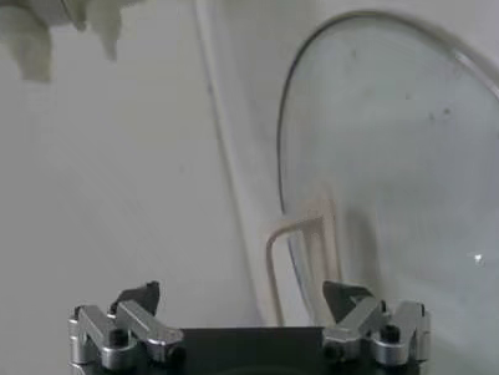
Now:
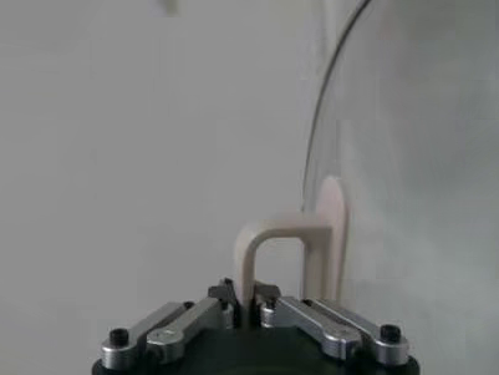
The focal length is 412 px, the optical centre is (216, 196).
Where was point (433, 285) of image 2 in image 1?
[312, 290]
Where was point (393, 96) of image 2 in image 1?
[261, 131]
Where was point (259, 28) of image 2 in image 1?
[150, 72]
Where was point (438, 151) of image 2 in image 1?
[295, 177]
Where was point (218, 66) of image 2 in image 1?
[115, 110]
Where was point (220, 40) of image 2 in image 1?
[115, 86]
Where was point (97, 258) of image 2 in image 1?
[17, 309]
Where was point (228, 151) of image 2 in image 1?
[135, 188]
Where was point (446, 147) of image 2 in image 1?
[298, 174]
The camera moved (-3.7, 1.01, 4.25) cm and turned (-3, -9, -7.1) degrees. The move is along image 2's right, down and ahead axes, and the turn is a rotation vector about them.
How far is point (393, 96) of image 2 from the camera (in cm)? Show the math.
In image 1: (261, 131)
Lens distortion: small
Without the rotation = (261, 131) rotated by (3, 9, 7.1) degrees = (338, 117)
Disparity in x = 338 - 393 = -55 px
Pixels from centre = 338 - 216 = 122 px
Depth = (focal length · move right - pixels from centre · move ahead) / disparity = (412 · (-3.7) - 122 · 4.25) / (-55) = (-1524.4 - 518.5) / (-55) = -2042.9 / (-55) = 37.1 cm
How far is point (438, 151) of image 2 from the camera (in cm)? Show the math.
In image 1: (295, 177)
Lens distortion: small
Without the rotation = (295, 177) rotated by (3, 9, 7.1) degrees = (368, 169)
Disparity in x = 368 - 438 = -70 px
Pixels from centre = 368 - 216 = 152 px
Depth = (focal length · move right - pixels from centre · move ahead) / disparity = (412 · (-3.7) - 152 · 4.25) / (-70) = (-1524.4 - 646) / (-70) = -2170.4 / (-70) = 31.0 cm
